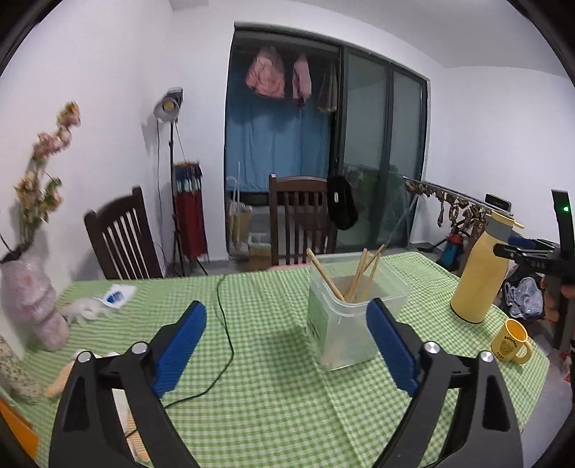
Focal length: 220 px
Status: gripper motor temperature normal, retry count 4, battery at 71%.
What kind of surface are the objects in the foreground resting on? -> A table with a green checked cloth
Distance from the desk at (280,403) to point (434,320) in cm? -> 45 centimetres
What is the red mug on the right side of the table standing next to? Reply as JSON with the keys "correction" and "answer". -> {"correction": "The mug is yellow, not red.", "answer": "a tall yellow cylindrical container"}
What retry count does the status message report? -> The status message reports a retry count of 4.
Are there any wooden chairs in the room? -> Yes, there are dark wooden chairs with slatted backs.
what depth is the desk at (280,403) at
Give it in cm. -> 30 centimetres
